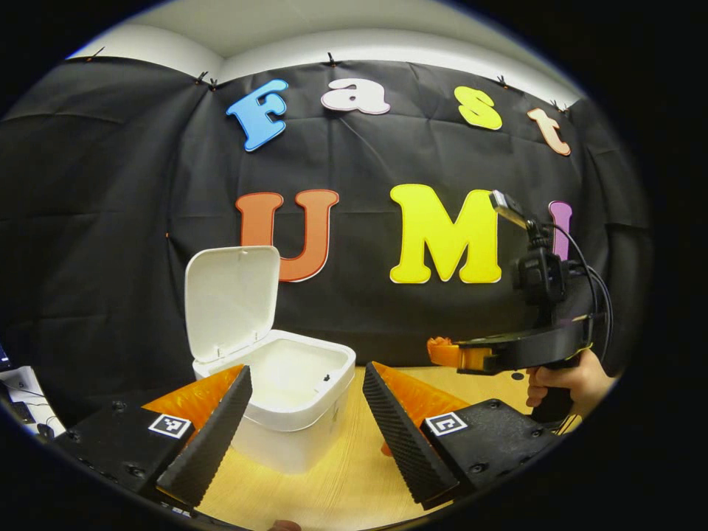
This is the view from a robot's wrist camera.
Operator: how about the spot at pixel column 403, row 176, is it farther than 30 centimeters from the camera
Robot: Yes
